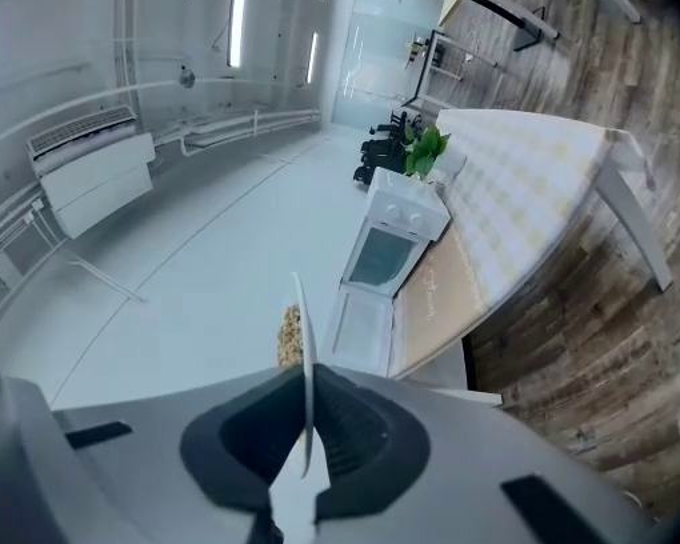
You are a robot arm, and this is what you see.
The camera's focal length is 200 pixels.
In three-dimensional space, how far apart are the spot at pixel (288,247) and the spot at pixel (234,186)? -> The distance is about 1.17 m.
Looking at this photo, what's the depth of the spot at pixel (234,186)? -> Around 1.90 m.
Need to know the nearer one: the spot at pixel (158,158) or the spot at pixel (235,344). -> The spot at pixel (235,344), I think.
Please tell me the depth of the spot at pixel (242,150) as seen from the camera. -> I'd say 2.78 m.
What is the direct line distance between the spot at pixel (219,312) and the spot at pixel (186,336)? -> It comes to 0.21 m.
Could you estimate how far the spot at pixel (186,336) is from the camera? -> Around 0.80 m.
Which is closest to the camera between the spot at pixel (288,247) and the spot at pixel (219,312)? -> The spot at pixel (219,312) is closest.
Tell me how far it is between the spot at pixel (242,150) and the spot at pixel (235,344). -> It's about 3.26 m.
